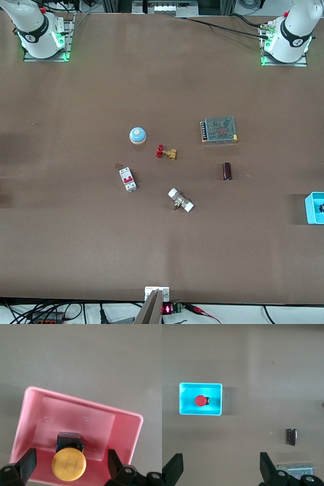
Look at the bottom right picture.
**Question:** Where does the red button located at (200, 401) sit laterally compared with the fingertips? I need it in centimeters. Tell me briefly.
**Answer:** Roughly 9.0 cm left.

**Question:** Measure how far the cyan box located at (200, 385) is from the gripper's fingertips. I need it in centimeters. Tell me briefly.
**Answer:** approx 34.4 cm

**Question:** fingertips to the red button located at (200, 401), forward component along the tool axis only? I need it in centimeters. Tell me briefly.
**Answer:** 27.5 cm or so.

